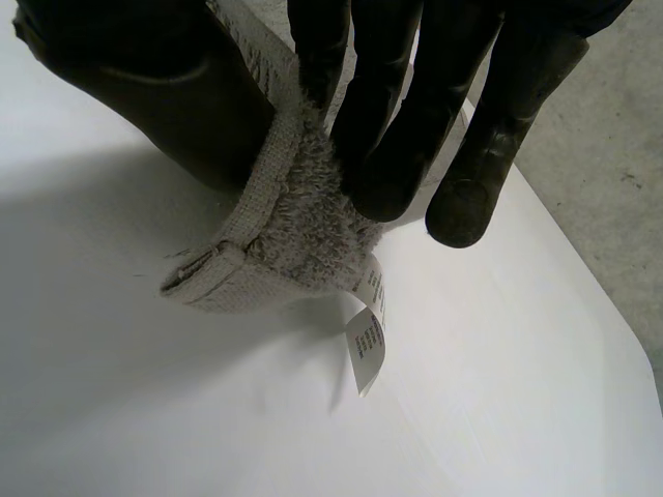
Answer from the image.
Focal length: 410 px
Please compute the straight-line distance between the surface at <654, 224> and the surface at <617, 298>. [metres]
~0.118 m
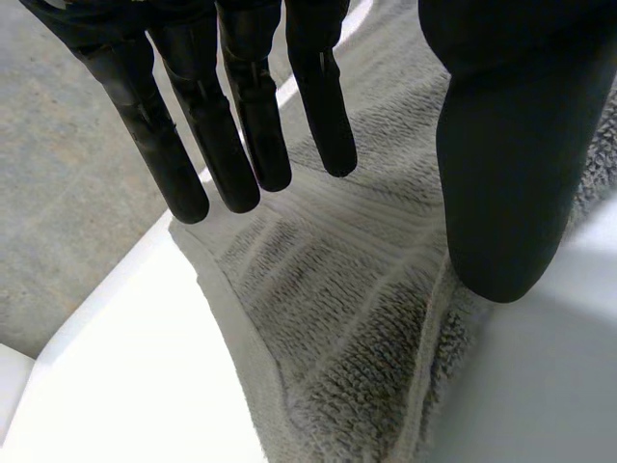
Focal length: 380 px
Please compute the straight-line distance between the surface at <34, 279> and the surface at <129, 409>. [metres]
~0.364 m
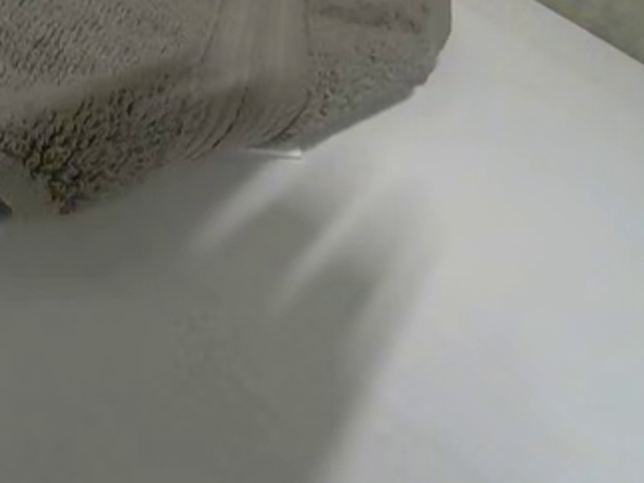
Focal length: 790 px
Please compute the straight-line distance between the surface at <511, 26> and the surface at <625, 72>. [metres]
~0.098 m
